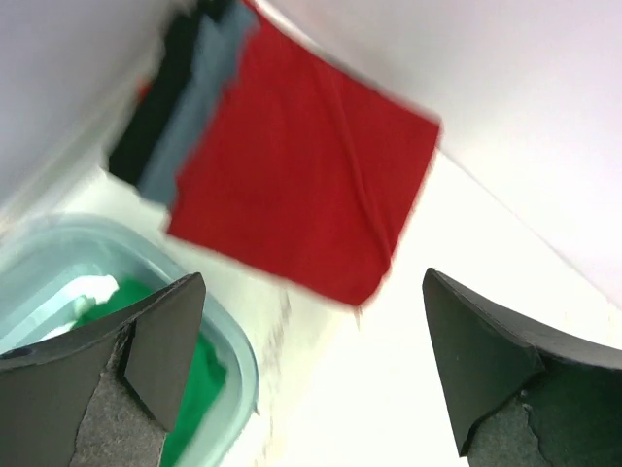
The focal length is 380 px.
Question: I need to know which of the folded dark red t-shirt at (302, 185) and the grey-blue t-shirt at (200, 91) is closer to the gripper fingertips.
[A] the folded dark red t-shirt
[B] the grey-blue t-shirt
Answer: A

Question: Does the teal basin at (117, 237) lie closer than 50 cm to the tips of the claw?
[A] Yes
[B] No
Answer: A

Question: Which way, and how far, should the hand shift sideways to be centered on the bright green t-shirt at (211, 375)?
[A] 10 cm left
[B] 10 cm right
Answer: A

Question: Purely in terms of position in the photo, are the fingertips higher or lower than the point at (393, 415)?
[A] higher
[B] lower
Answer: A

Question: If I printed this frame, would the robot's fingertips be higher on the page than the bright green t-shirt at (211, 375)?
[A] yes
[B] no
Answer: A

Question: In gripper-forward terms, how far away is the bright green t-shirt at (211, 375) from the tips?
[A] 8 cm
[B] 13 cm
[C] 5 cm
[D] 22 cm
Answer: C

